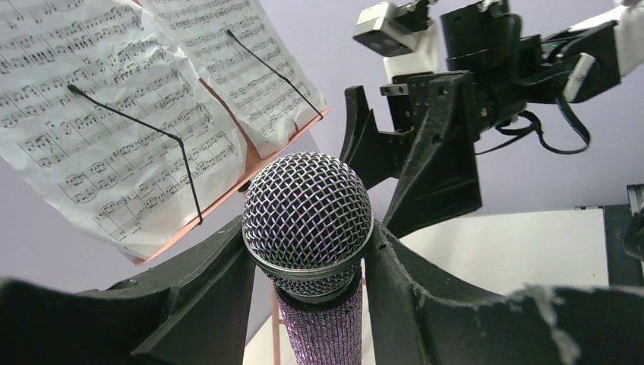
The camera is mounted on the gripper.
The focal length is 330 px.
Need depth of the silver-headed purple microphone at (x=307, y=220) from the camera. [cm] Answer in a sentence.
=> Along the camera's viewing axis, the silver-headed purple microphone at (x=307, y=220) is 10.4 cm out.
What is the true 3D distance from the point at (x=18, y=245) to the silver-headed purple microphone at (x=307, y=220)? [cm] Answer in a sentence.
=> The direct distance between the point at (x=18, y=245) and the silver-headed purple microphone at (x=307, y=220) works out to 67.8 cm.
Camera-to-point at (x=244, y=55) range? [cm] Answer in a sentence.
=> Measured from the camera, the point at (x=244, y=55) is 49.8 cm away.
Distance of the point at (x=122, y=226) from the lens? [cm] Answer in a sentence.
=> The picture puts the point at (x=122, y=226) at a depth of 31.3 cm.
